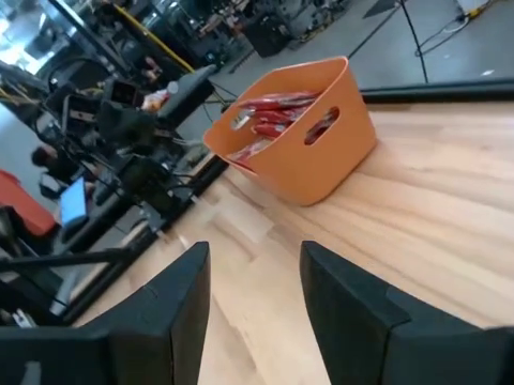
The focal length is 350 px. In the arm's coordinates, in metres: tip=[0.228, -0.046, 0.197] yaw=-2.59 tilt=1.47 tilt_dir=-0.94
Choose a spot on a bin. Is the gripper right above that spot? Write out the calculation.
Bin: pixel (315, 144)
Where the gripper would land: below the image
Offset right in the image ≈ 0.026 m
Offset up in the image ≈ 0.314 m
Image right, in the arm's axes = (cos(yaw), sin(yaw)) = (cos(-2.59), sin(-2.59)) = (-0.852, -0.524)
Image up, in the arm's axes = (-sin(yaw), cos(yaw)) = (0.524, -0.852)
Move = offset right * image right + offset up * image up = 0.026 * (-0.852, -0.524) + 0.314 * (0.524, -0.852) = (0.142, -0.281) m
Goal = tip + move = (0.228, -0.046) + (0.142, -0.281) = (0.370, -0.327) m
Length of the move = sqrt(0.142^2 + (-0.281)^2) = 0.315 m
Lined up (within 0.02 m)? 0.315 >= 0.02, so no
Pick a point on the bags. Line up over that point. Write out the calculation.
Bags: pixel (272, 110)
Where the gripper would land: below the image
Offset right in the image ≈ 0.004 m
Offset up in the image ≈ 0.419 m
Image right, in the arm's axes = (cos(yaw), sin(yaw)) = (cos(-2.59), sin(-2.59)) = (-0.852, -0.524)
Image up, in the arm's axes = (-sin(yaw), cos(yaw)) = (0.524, -0.852)
Move = offset right * image right + offset up * image up = 0.004 * (-0.852, -0.524) + 0.419 * (0.524, -0.852) = (0.216, -0.359) m
Goal = tip + move = (0.228, -0.046) + (0.216, -0.359) = (0.444, -0.405) m
Length of the move = sqrt(0.216^2 + (-0.359)^2) = 0.419 m
Already lined up (within 0.02 m)? 0.419 >= 0.02, so no
